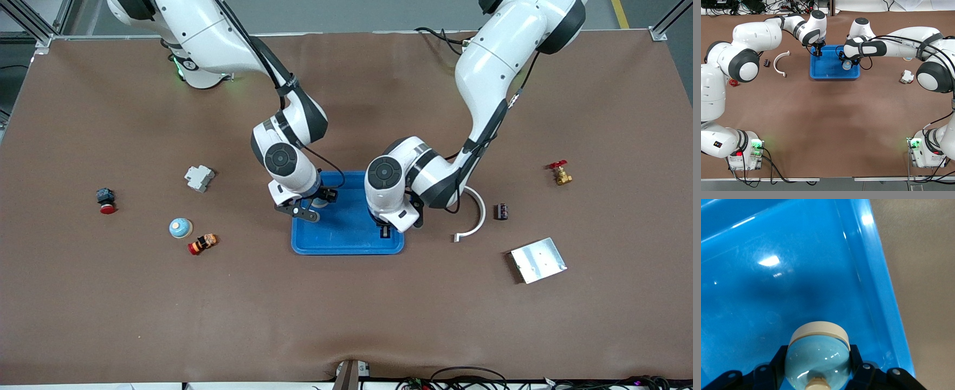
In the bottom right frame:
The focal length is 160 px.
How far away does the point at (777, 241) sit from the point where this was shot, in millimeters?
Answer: about 164mm
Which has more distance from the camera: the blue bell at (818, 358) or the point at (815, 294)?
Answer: the point at (815, 294)
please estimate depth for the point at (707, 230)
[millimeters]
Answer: about 163mm
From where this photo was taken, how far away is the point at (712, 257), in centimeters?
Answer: about 17.6cm
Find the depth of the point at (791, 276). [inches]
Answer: about 6.7in
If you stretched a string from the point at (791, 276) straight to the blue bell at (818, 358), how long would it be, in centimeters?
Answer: about 9.5cm
